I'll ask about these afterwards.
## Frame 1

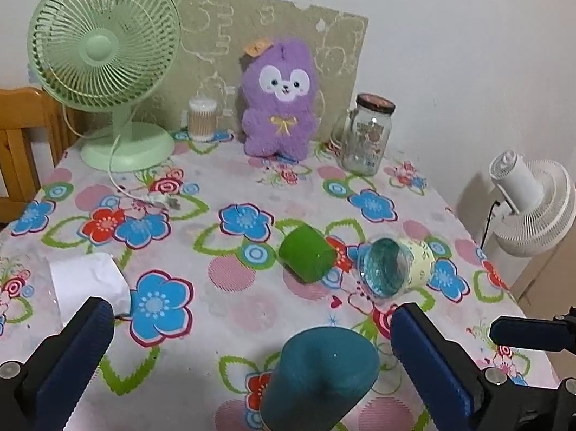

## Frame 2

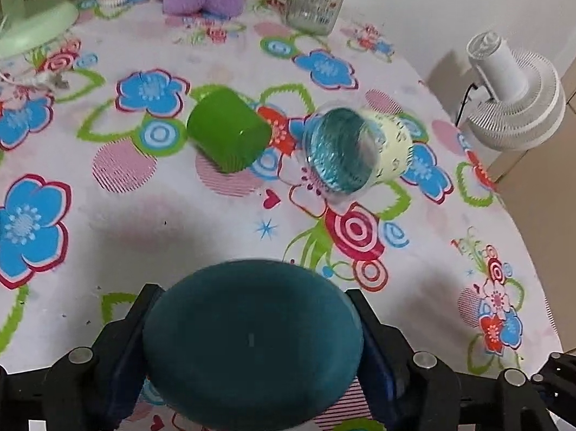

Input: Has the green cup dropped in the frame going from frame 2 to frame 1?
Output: Yes.
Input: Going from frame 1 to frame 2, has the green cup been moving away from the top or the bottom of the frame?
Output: The bottom.
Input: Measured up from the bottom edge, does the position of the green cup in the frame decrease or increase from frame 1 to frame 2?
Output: Increase.
